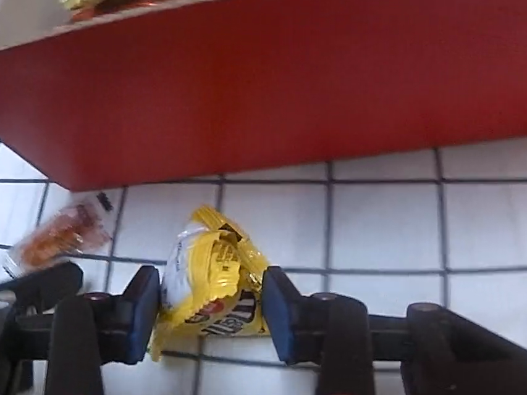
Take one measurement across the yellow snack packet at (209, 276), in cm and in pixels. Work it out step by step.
True span: about 4.2 cm
Edge pixels: (209, 335), (211, 207)
Apparent span = sqrt((211 - 209)^2 + (335 - 207)^2) = 128 px
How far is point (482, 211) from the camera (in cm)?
16.5
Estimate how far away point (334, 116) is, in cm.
15.5
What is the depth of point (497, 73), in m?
0.125
